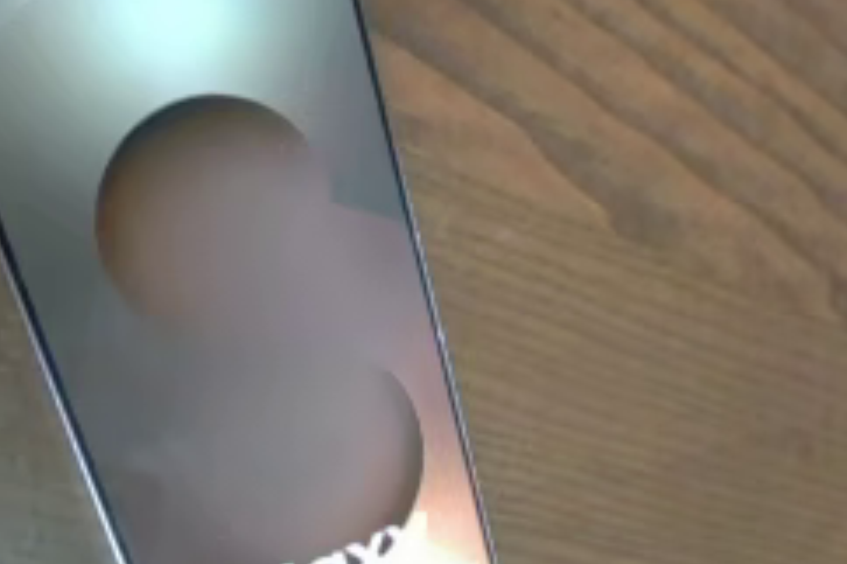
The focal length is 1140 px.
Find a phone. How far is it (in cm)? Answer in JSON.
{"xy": [152, 57], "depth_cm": 19.7}
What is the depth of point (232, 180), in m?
0.210
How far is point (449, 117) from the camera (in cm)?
24.0
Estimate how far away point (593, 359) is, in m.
0.274
